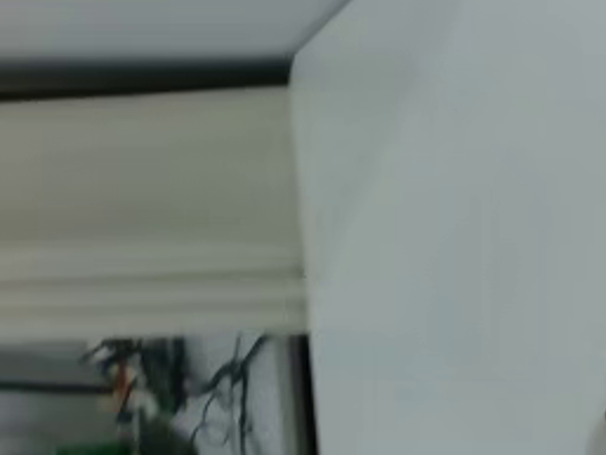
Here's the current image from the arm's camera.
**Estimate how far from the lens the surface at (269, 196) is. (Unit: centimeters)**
98.4 cm.

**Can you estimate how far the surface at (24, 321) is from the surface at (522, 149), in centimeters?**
47.0 cm.

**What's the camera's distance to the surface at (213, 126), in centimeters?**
97.3 cm.

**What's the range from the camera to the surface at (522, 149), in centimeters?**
61.5 cm.

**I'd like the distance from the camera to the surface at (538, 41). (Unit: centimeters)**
59.3 cm.

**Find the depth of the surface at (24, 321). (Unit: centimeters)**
97.9 cm.

